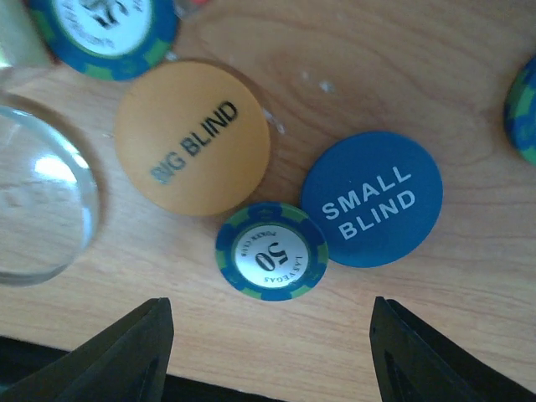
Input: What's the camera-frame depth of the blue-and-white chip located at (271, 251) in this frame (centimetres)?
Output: 11.5 centimeters
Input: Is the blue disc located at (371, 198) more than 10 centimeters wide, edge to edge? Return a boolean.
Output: false
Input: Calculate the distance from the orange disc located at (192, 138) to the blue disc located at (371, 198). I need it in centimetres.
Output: 6.2 centimeters
